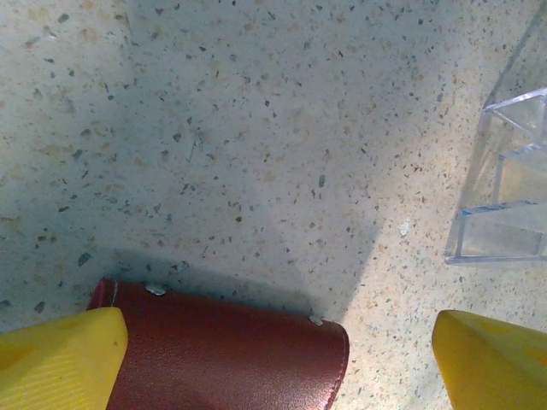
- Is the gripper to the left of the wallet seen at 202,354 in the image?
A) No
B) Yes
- A)
